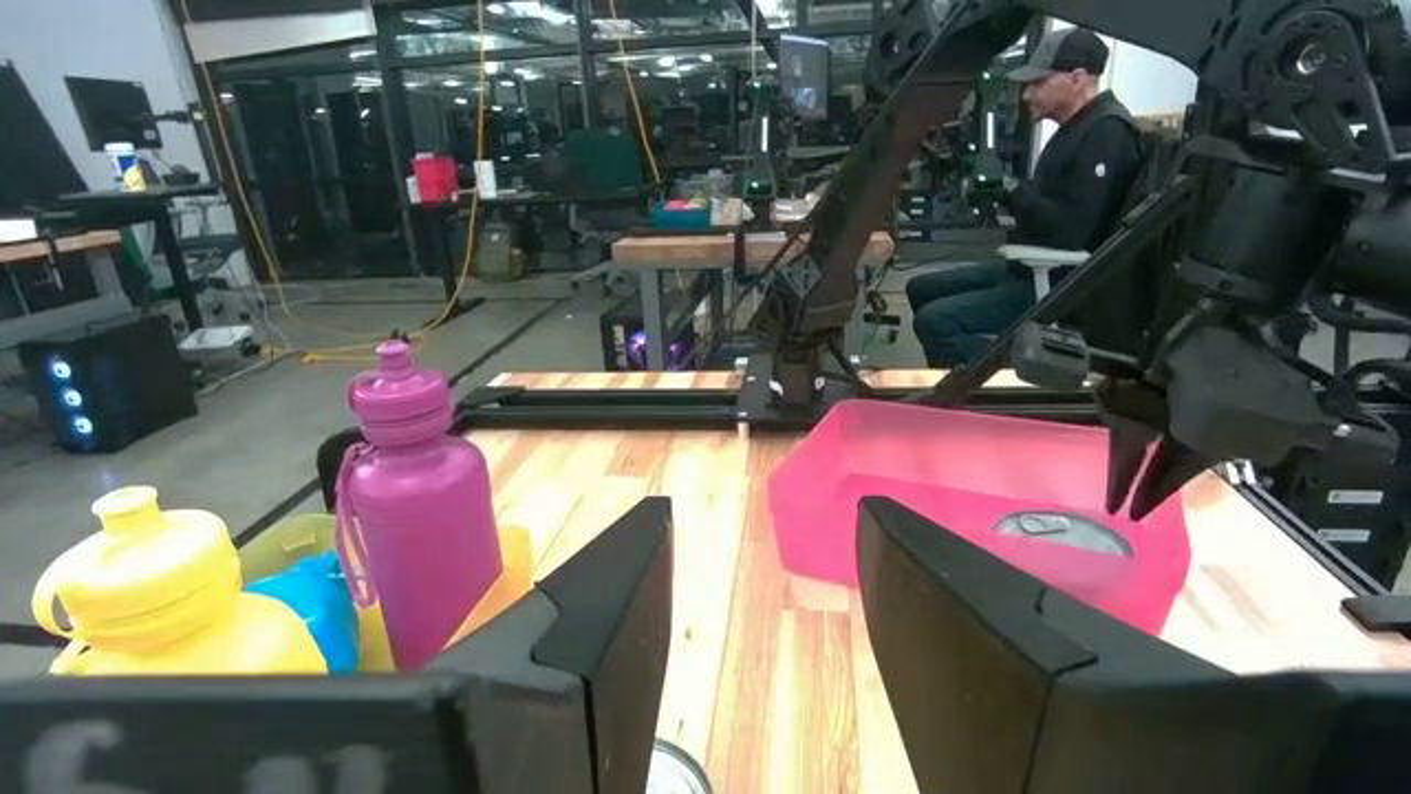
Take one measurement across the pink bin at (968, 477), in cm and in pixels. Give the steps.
Actual span ≈ 24.7 cm
Opposite edges: (770, 477), (1187, 540)
Apparent span = sqrt((1187 - 770)^2 + (540 - 477)^2) = 422 px
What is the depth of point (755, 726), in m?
0.379
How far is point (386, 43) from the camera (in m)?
4.551
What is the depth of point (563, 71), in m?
4.533
